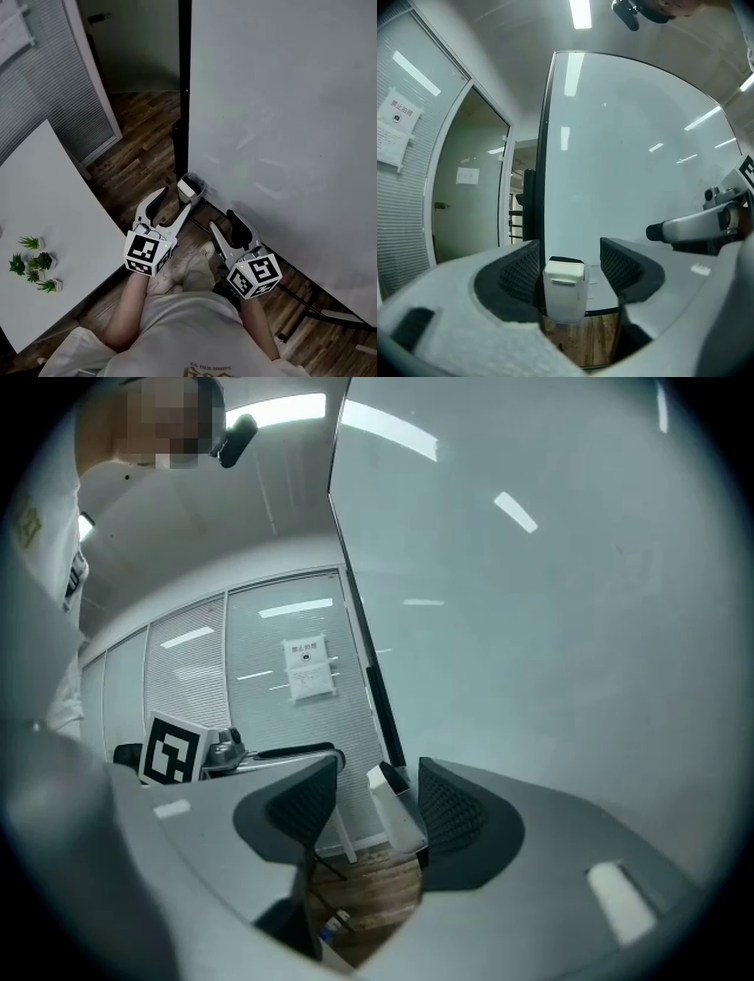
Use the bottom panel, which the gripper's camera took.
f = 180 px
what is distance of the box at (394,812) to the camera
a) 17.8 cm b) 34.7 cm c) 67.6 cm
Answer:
a
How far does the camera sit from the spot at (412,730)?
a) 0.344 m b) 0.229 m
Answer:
b
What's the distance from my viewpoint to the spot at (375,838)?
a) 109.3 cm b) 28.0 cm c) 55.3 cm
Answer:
a
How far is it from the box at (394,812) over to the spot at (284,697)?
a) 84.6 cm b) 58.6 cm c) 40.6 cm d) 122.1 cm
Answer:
d
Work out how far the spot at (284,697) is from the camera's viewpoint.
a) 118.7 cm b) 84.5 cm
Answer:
a
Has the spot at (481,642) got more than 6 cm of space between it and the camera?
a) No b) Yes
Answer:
b
